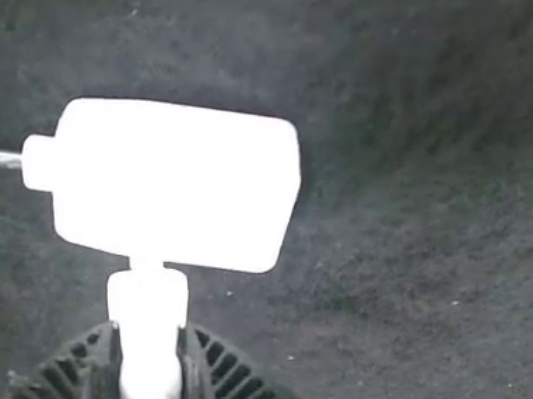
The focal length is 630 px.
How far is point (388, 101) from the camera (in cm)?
12.9
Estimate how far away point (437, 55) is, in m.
0.122
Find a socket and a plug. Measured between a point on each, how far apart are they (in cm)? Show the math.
Socket: at (172, 184), depth ≈ 12.7 cm
Plug: at (148, 340), depth ≈ 12.8 cm
Offset across the image ≈ 3.2 cm
Depth offset = 12.8 − 12.7 = 0.1 cm
Distance = √(offset across the image² + depth offset²) = √(3.2² + 0.1²) = 3.2 cm
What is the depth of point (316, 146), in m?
0.137
